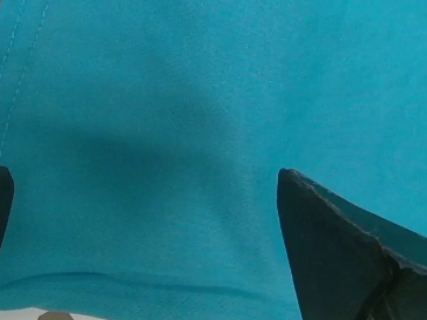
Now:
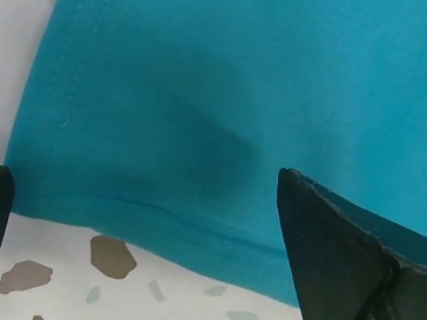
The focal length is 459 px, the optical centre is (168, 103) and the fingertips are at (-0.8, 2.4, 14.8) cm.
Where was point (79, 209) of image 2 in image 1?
[23, 292]
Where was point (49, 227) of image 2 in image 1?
out of view
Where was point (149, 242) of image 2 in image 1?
[92, 307]
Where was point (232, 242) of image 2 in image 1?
[167, 289]
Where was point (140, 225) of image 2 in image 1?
[80, 293]
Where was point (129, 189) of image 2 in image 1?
[64, 262]
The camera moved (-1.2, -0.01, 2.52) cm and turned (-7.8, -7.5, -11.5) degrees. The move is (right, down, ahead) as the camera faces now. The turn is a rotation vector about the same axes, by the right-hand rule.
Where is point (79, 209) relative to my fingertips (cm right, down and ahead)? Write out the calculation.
In image 1: (23, 292)
Lens distortion: small
Without the rotation = (23, 292) rotated by (7.8, 7.5, 11.5) degrees = (65, 194)
Disparity in y = 194 - 209 = -15 px
Pixels from centre = 194 - 103 = 91 px
Depth = (focal length * move down - pixels from centre * move ahead) / disparity = (459 * (-0.01) - 91 * 2.52) / (-15) = (-4.59 - 229.32) / (-15) = -233.91 / (-15) = 15.6 cm
Right of the camera = (x - centre x) * depth / focal length = (79 - 168) * 15.6 / 459 = -3.0 cm
Down from the camera = (y - centre y) * depth / focal length = (209 - 103) * 15.6 / 459 = 3.6 cm
Offset = (right, down, depth) - fingertips = (-3.0, 3.6, 15.6) - (-0.8, 2.4, 14.8) = (-2.2, 1.2, 0.8) cm
Would the fingertips close on that exact spot? maybe
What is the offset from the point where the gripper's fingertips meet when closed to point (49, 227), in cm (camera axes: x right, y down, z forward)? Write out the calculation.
In image 1: out of view, so can't triangulate
Depth by eye ~ 16.6 cm
Right of the camera = (x - centre x) * depth / focal length = (49 - 168) * 16.6 / 459 = -4.3 cm
Down from the camera = (y - centre y) * depth / focal length = (227 - 103) * 16.6 / 459 = 4.5 cm
Offset = (right, down, depth) - fingertips = (-4.3, 4.5, 16.6) - (-0.8, 2.4, 14.8) = (-3.5, 2.1, 1.8) cm
Would the fingertips close on that exact spot? no
